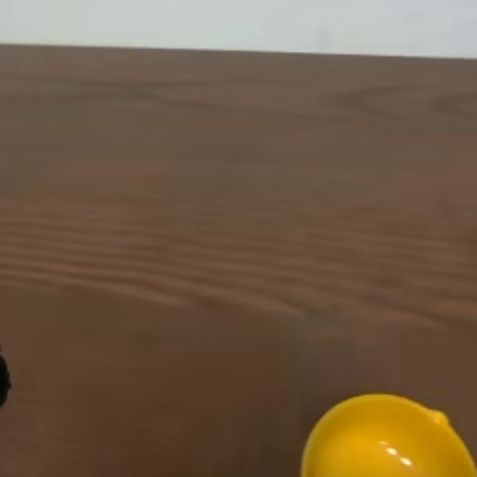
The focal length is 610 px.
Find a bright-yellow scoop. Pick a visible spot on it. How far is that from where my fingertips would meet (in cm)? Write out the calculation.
Where the fingertips would meet: pixel (283, 365), depth ~ 9.5 cm
Bright-yellow scoop: pixel (386, 442), depth ~ 24.2 cm
Ahead = object depth - fingertip depth = 24.2 - 9.5 = 14.7 cm
Right of the fingertips ~ 3.9 cm
Down from the fingertips ~ 8.3 cm
Straight-line distance = sqrt(ahead**2 + right**2 + down**2) = sqrt(14.7**2 + 3.9**2 + 8.3**2) = 17.3 cm
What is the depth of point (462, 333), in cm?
30.9
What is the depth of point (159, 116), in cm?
51.4
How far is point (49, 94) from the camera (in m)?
0.554
